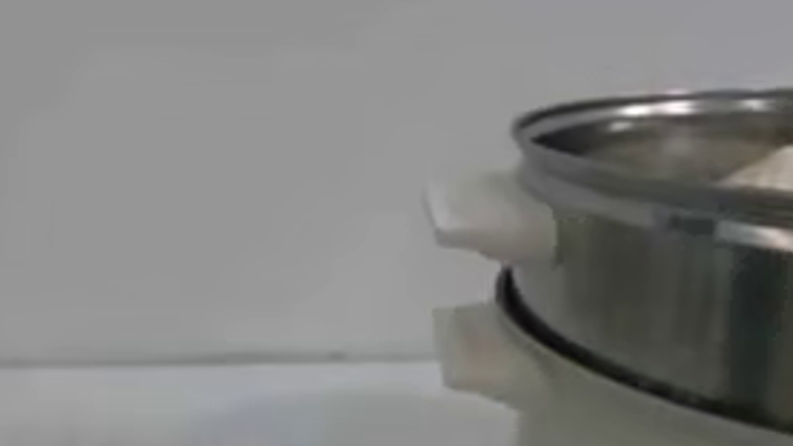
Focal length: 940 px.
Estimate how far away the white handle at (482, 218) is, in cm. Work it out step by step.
Real size: about 4.6 cm
Opposite edges: (430, 218), (553, 218)
Size in pixels = 553 - 430 = 123 px
Distance from the camera = focal length * real size / size in pixels = 940 * 4.6 / 123 = 35.2 cm
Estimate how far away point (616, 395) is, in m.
0.324
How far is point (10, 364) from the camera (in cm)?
73.7
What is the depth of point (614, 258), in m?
0.319
